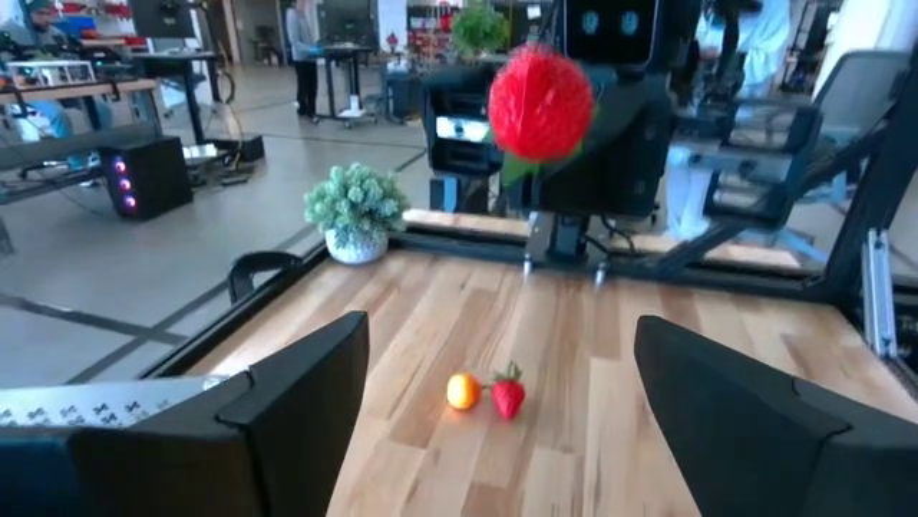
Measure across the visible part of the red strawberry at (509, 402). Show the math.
True span ≈ 4.4 cm
Endpoints: (504, 372), (512, 419)
Apparent span = √((512 - 504)² + (419 - 372)²) = 48 px
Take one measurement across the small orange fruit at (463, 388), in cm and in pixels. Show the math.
True span ≈ 3.3 cm
Endpoints: (461, 409), (466, 374)
Apparent span = √((466 - 461)² + (409 - 374)²) = 35 px
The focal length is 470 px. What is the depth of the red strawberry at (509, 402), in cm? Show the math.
Distance from the camera = focal length × true span / apparent span = 470 × 4.4 / 48 = 43.1 cm
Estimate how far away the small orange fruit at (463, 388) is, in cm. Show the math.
Distance from the camera = focal length × true span / apparent span = 470 × 3.3 / 35 = 44.3 cm
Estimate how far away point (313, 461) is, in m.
0.08
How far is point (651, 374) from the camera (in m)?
0.10
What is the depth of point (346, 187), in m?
0.65
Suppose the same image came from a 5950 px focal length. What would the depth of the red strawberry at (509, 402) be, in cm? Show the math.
Distance from the camera = focal length × true span / apparent span = 5950 × 4.4 / 48 = 545.4 cm
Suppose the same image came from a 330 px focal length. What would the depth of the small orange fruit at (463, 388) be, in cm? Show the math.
Distance from the camera = focal length × true span / apparent span = 330 × 3.3 / 35 = 31.1 cm
